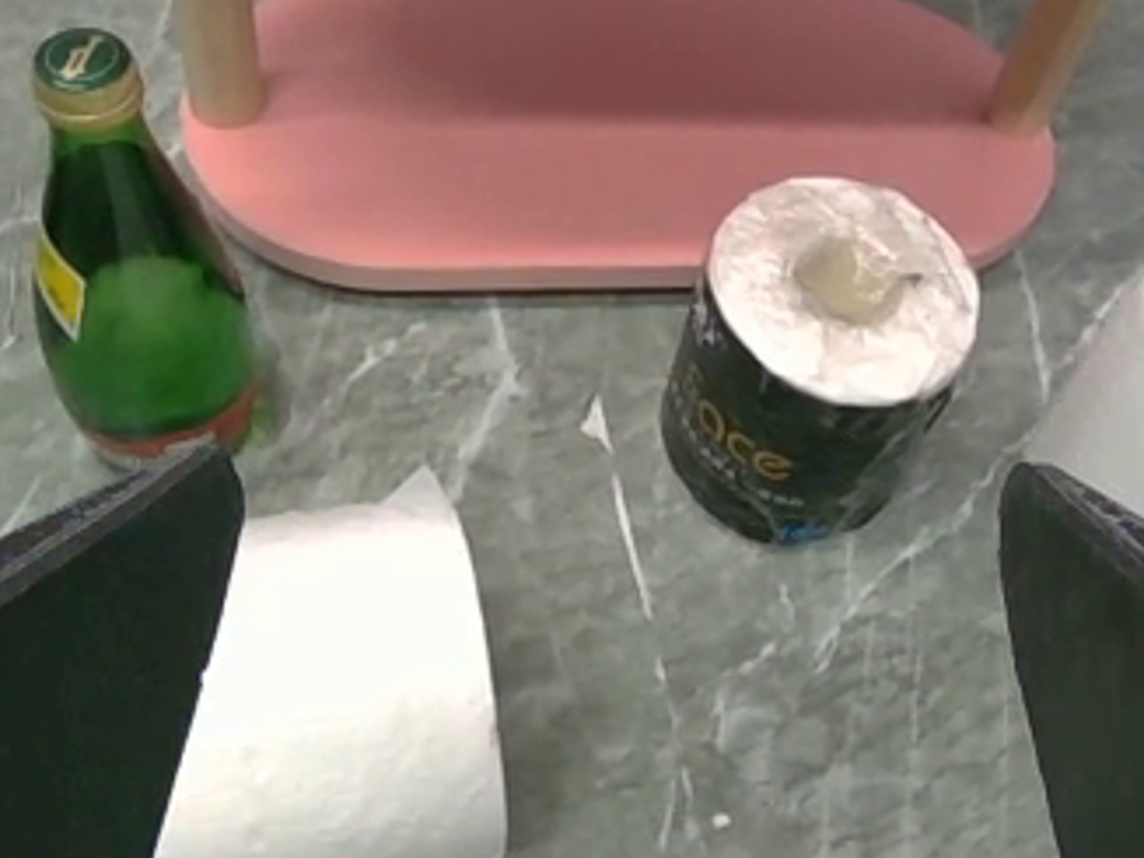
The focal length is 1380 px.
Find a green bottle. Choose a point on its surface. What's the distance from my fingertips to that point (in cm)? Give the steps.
Where the fingertips would meet: at (612, 490), depth: about 14.9 cm
Green bottle: at (138, 299), depth: about 42.9 cm
Ahead = object depth - fingertip depth = 42.9 - 14.9 = 28.0 cm
Right of the fingertips: about -16.0 cm
Down from the fingertips: about -2.6 cm
Distance = sqrt(ahead^2 + right^2 + down^2) = sqrt(28.0^2 + (-16.0)^2 + (-2.6)^2) = 32.4 cm
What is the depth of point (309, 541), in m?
0.387
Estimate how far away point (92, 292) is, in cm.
42.1
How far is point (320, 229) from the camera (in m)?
0.554
